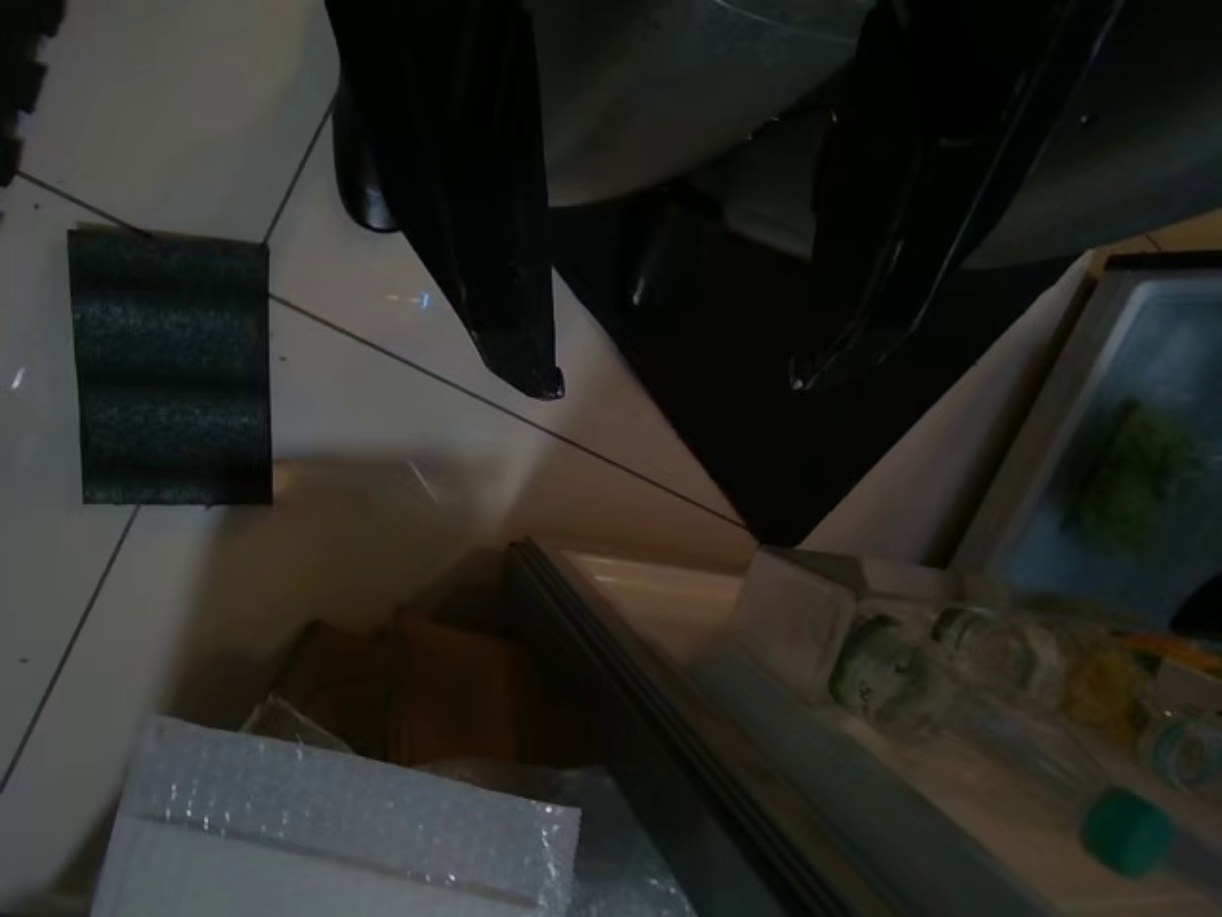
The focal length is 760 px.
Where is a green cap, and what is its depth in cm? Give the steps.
Position in the image: (1127, 830)
Edges: (1107, 867), (1147, 801)
Size in the image = √((1147 - 1107)² + (867 - 801)²) = 77 px
Physical size ≈ 3.1 cm
Distance from the camera = focal length × physical size / size in the image = 760 × 3.1 / 77 = 30.6 cm
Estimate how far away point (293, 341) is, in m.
0.624
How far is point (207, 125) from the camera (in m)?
0.564
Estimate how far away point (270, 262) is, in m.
0.604
